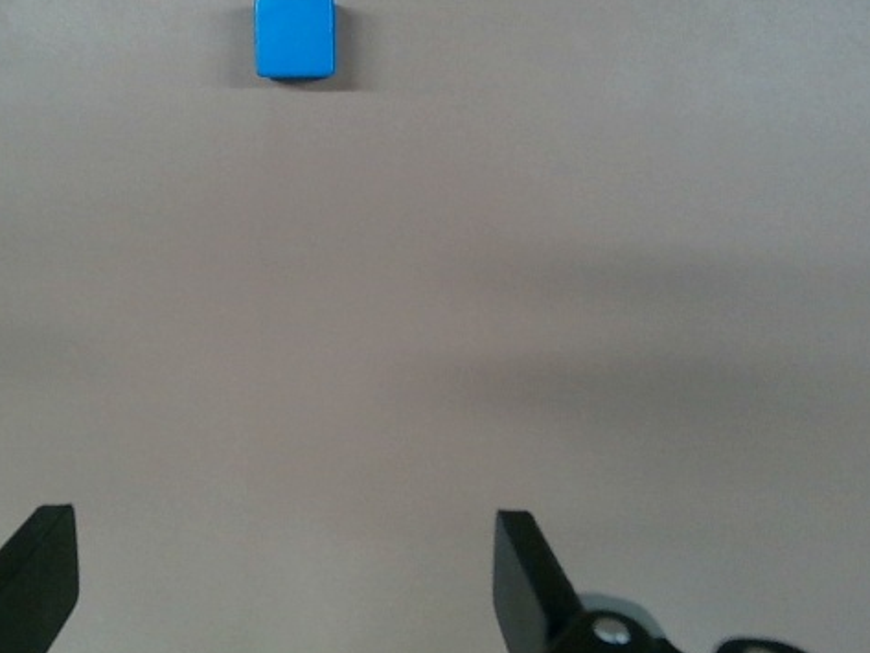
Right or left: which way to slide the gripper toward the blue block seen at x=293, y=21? The answer is left.
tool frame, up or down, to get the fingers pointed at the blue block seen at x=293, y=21 It's up.
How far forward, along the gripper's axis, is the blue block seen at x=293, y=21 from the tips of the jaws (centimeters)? 29.5 cm forward.
